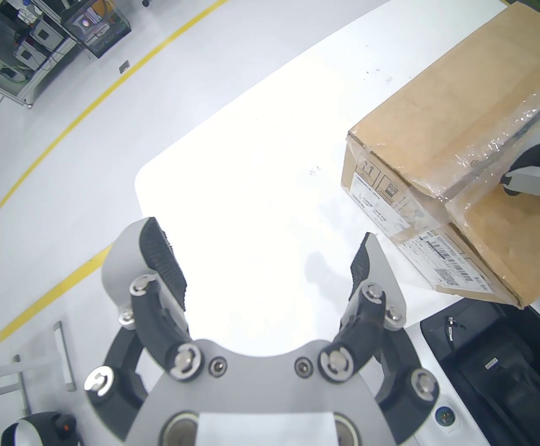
Operator: Please compute the straight-line distance between the surface at (417, 66) and the surface at (240, 40). (in centimetres) A rough figure will do.
Robot: approximately 148 cm
Operator: Give me the range from the camera to the surface at (240, 40). (in centimetres) A rough figure will do.
Robot: approximately 137 cm
Operator: Who's closer to the camera, the surface at (417, 66) or the surface at (74, 324)?
Robot: the surface at (417, 66)
Operator: Any idea how far the surface at (344, 330) is from the surface at (74, 324), in centimetres? A rough figure will do.
Robot: approximately 192 cm
